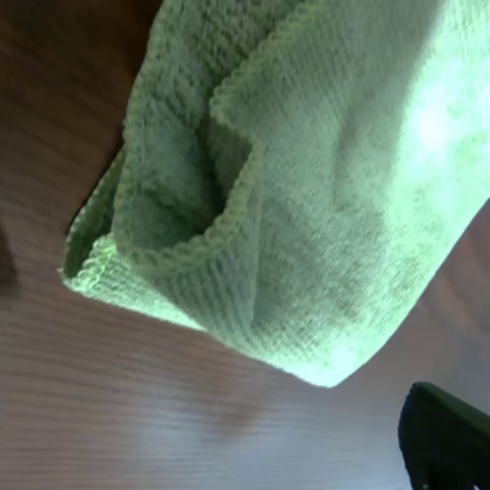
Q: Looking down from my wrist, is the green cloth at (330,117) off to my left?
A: Nope.
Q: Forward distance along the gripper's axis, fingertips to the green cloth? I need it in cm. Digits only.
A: 5.3
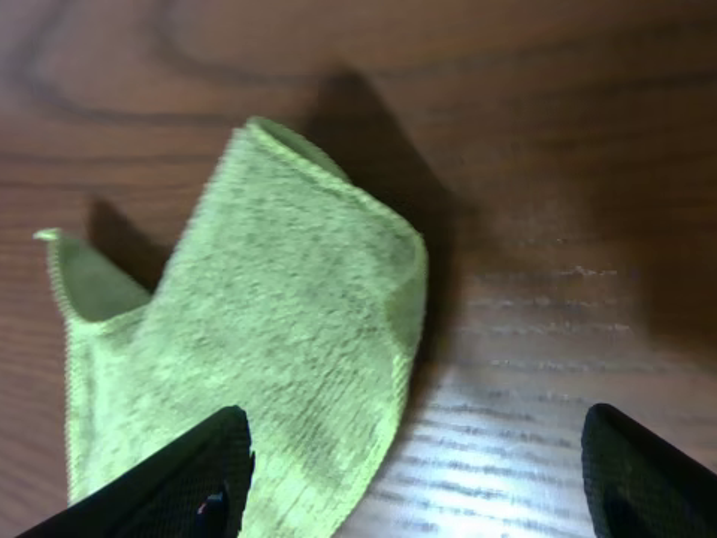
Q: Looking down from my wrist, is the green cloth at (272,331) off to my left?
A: Yep.
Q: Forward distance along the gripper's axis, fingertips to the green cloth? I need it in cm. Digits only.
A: 4.4
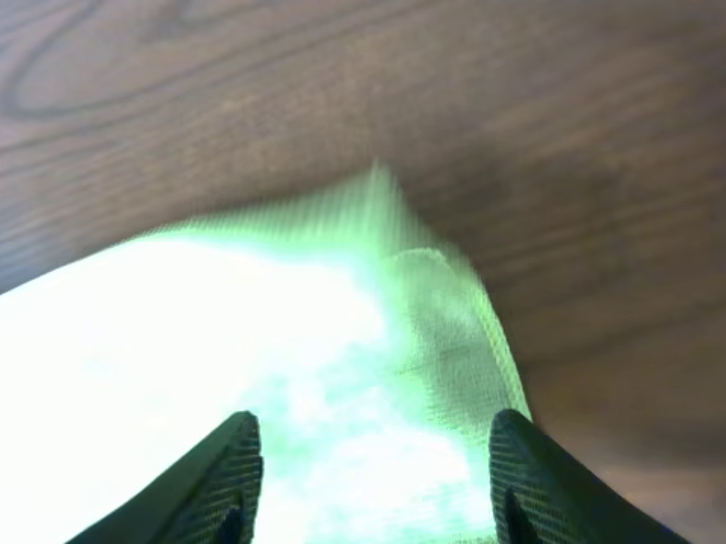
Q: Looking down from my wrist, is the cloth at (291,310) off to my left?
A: Yep.
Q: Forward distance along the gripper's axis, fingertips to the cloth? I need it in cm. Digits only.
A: 8.0
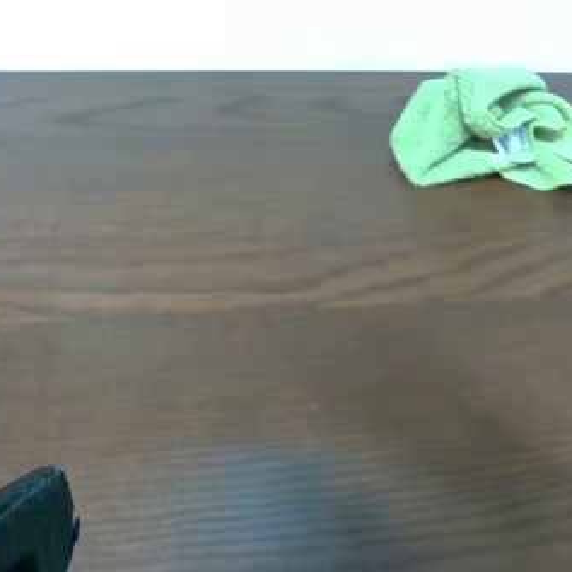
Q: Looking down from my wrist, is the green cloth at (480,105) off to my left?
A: Nope.
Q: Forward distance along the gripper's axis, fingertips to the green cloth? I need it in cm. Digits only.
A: 34.4
